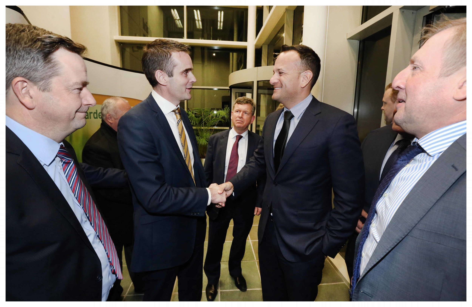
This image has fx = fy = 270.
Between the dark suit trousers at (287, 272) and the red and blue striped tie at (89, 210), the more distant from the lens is the dark suit trousers.
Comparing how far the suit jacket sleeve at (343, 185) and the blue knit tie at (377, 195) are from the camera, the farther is the suit jacket sleeve.
